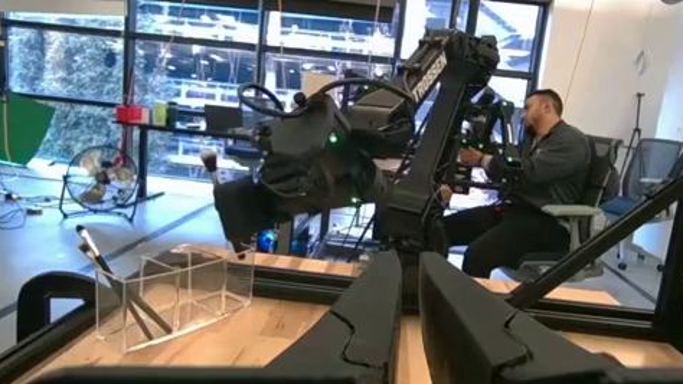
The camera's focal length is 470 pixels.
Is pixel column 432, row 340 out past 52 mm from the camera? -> yes
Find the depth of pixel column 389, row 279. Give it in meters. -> about 0.088 m
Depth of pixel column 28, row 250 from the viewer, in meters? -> about 3.082 m
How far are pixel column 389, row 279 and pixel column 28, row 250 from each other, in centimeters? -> about 362.3 cm
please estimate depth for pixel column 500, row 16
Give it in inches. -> about 156.5 in
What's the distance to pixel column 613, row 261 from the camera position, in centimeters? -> about 349.5 cm
